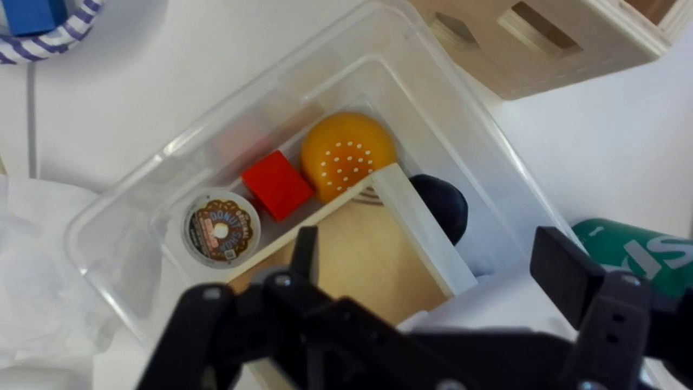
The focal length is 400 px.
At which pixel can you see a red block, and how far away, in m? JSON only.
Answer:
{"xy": [277, 185], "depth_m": 0.256}

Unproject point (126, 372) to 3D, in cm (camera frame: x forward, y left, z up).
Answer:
(30.5, 17.1, -13.5)

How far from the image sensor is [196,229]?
0.792 ft

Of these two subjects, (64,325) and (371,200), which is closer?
(371,200)

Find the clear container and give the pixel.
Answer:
(466, 142)

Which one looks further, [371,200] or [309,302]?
[371,200]

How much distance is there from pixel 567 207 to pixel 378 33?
0.688ft

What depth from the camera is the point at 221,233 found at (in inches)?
9.51

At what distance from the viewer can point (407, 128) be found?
28.5cm

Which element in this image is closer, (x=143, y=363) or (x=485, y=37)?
(x=485, y=37)

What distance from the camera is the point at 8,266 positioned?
0.866 ft

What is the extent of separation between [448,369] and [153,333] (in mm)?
170

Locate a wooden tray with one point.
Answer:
[374, 239]

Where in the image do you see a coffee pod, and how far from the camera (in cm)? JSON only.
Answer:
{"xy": [221, 229], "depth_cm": 24.1}

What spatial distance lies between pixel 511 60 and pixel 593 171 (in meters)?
0.133

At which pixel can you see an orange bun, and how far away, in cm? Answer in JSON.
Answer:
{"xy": [348, 154], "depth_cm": 26.9}

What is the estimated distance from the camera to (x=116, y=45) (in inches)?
11.04

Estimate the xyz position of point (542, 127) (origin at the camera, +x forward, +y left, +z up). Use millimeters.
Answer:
(304, -148, 53)

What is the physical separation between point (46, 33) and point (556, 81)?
32.4 cm

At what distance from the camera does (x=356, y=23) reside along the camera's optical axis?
18.4cm

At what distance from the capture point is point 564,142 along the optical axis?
1.004 feet

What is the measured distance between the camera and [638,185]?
1.026 feet
